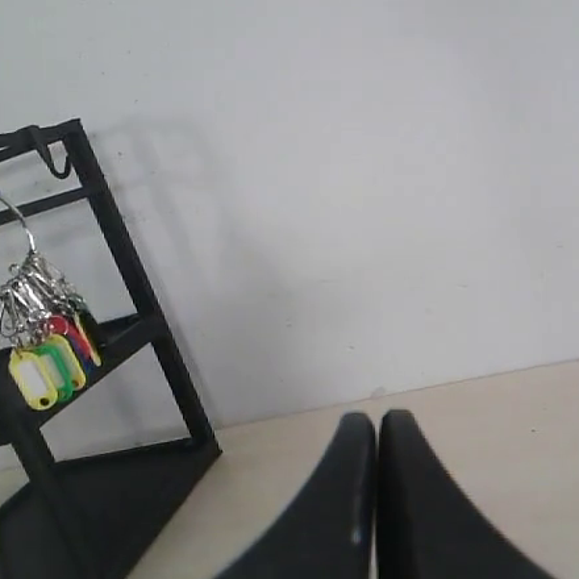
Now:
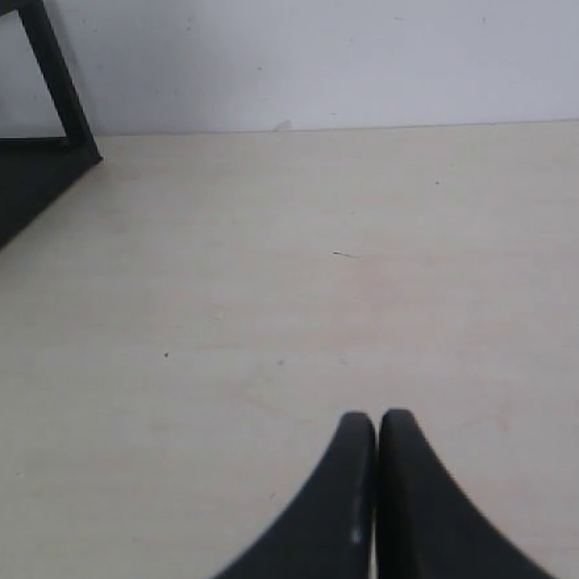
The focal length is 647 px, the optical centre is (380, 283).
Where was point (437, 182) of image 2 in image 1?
[532, 428]
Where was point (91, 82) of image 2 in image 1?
[210, 384]
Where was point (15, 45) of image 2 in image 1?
[147, 365]
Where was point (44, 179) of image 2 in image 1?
[173, 483]
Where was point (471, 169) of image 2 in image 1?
[563, 409]
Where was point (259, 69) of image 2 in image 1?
[351, 347]
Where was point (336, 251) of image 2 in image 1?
hidden
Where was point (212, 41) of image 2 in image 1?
[308, 332]
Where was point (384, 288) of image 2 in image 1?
hidden
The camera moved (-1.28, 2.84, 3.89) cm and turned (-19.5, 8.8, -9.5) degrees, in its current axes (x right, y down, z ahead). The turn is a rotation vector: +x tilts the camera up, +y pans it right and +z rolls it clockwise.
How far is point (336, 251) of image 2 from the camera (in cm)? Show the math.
Match in image 1: hidden, so can't triangulate
Estimated depth ≈ 49.7 cm
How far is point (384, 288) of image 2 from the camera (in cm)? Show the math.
Match in image 1: hidden, so can't triangulate
Estimated depth ≈ 45.1 cm
